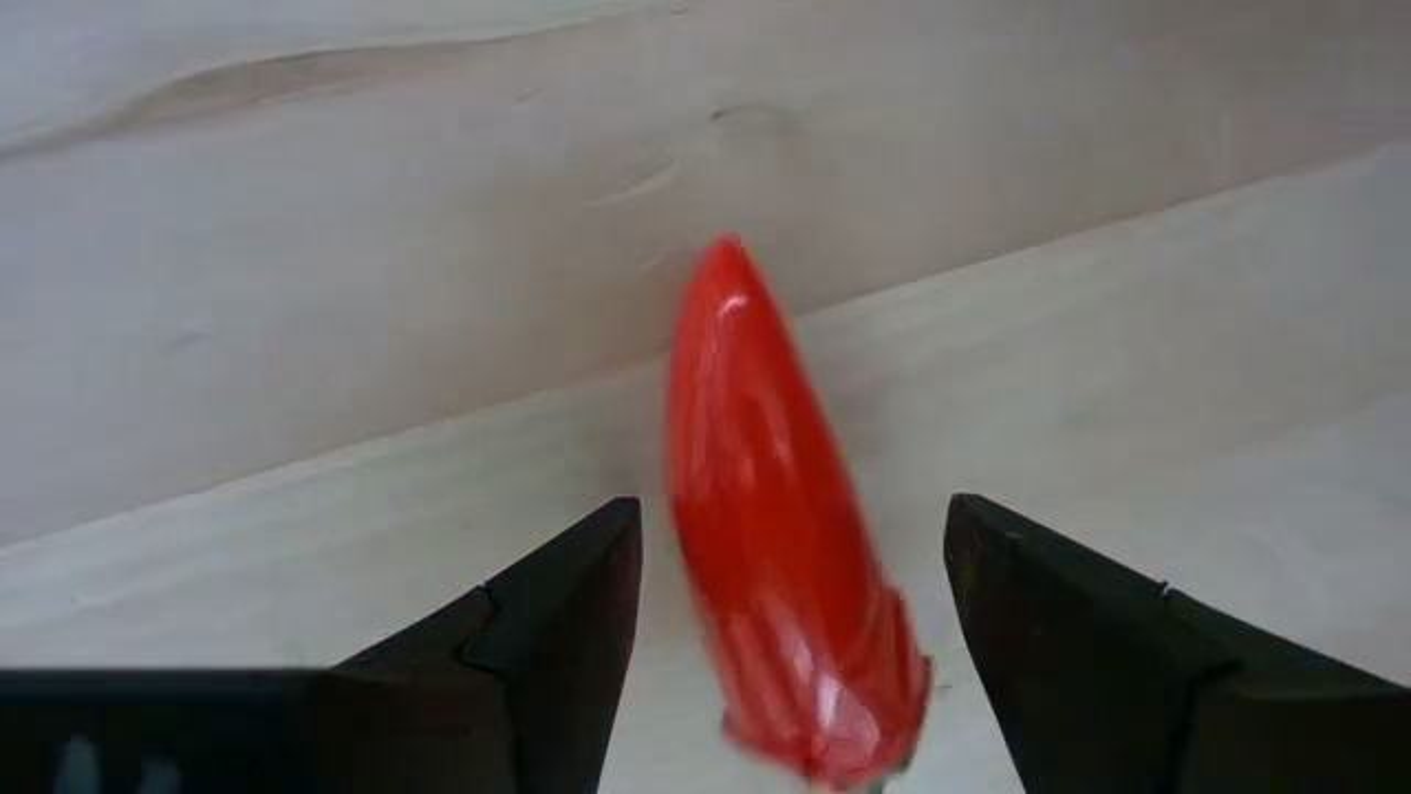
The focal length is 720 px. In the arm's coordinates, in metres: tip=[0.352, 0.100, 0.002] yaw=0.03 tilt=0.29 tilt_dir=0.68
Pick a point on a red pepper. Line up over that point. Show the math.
Red pepper: at (805, 627)
Spot straight below the gripper: (778, 529)
Error right in the picture ≈ -0.002 m
Error up in the picture ≈ -0.006 m
Picture right, in the arm's axes = (cos(yaw), sin(yaw)) = (cos(0.03), sin(0.03)) = (1.000, 0.030)
Picture up, in the arm's axes = (-sin(yaw), cos(yaw)) = (-0.030, 1.000)
Move = error right × picture right + error up × picture up = -0.002 × (1.000, 0.030) + (-0.006) × (-0.030, 1.000) = (-0.002, -0.006) m
Goal = tip + move = (0.352, 0.100) + (-0.002, -0.006) = (0.350, 0.094) m
Length of the move = √((-0.002)² + (-0.006)²) = 0.006 m
Already lined up (within 0.02 m)? 0.006 < 0.02, so yes
